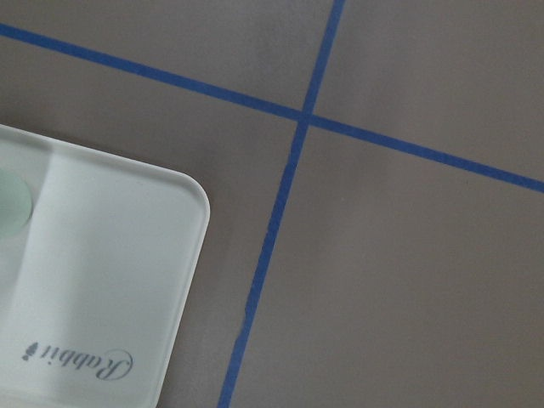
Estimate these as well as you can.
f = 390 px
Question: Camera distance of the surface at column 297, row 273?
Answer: Approximately 349 mm

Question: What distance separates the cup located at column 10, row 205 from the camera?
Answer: Approximately 326 mm

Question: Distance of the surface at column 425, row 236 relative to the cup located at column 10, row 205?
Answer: Approximately 362 mm

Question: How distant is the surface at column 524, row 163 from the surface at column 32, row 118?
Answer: Approximately 446 mm

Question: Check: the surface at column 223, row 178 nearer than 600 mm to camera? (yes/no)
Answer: Yes

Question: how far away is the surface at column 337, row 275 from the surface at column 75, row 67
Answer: Approximately 292 mm

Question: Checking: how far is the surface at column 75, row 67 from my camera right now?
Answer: Approximately 336 mm

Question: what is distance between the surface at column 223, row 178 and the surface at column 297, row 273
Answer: Approximately 107 mm

